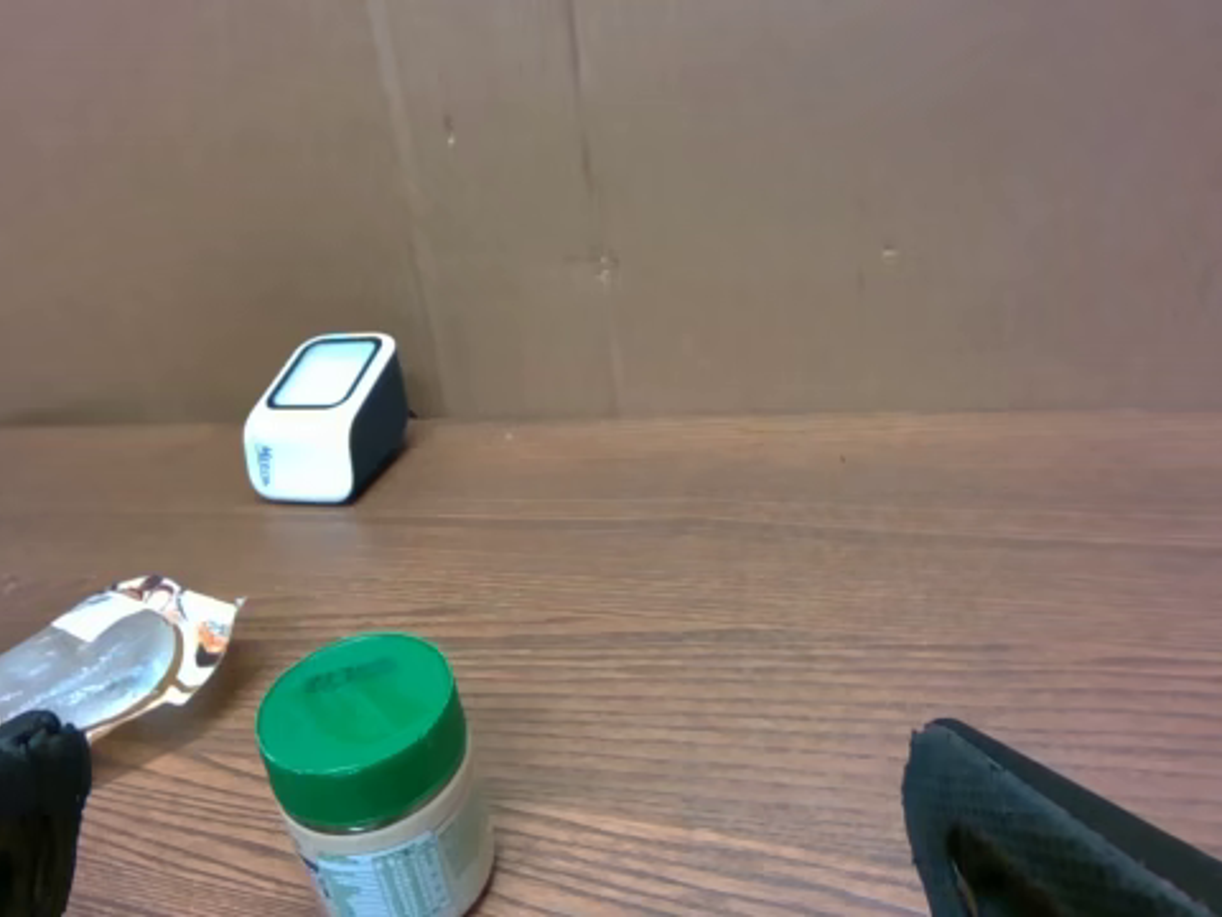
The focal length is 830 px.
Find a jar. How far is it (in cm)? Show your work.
Position in the image: (362, 727)
Edge pixels: (280, 809), (470, 759)
Size in the image = √((470 − 280)² + (809 − 759)²) = 196 px
Real size ≈ 6.0 cm
Depth = focal length × real size ÷ size in the image = 830 × 6.0 ÷ 196 = 25.4 cm
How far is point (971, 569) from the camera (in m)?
0.408
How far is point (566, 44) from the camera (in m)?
0.547
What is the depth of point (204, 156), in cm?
67.7
